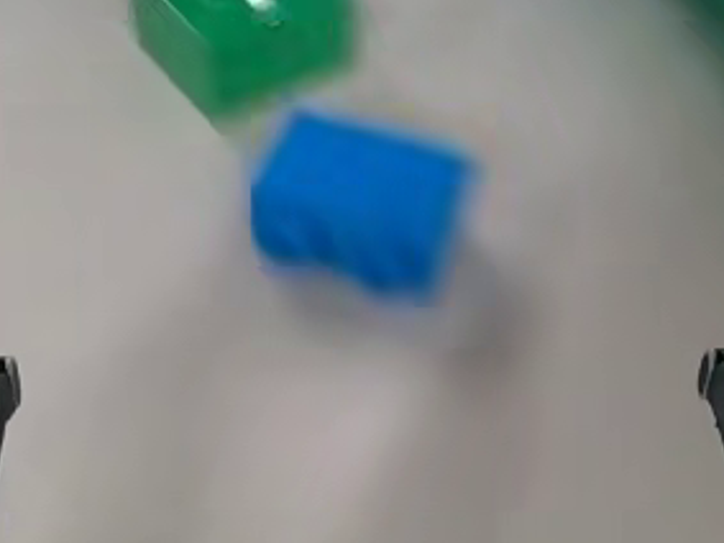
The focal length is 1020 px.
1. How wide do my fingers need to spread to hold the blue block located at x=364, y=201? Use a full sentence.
To fit around the blue block located at x=364, y=201, the fingers should spread 33 millimeters.
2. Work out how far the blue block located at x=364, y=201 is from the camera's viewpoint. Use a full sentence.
The blue block located at x=364, y=201 lies at roughly 159 millimeters from the camera.
